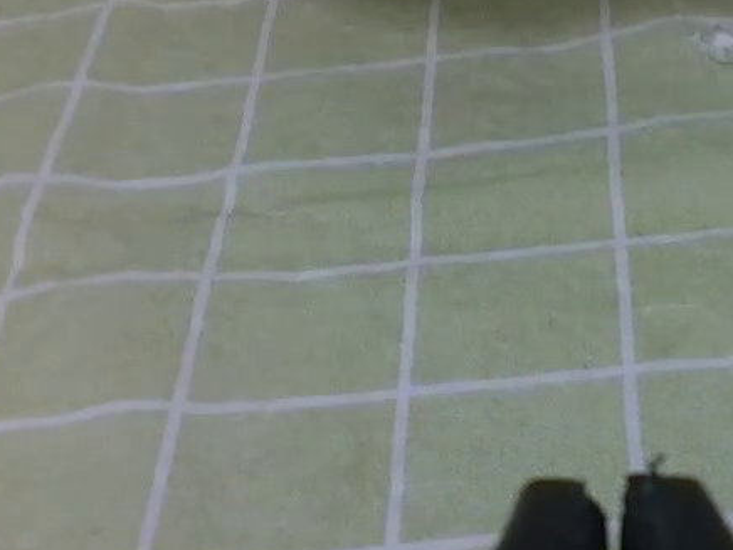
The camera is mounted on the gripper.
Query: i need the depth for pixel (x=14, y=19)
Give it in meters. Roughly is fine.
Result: 0.46 meters
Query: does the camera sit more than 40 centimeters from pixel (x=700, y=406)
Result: No
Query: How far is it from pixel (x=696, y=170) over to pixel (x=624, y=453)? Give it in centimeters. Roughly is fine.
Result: 9 centimeters
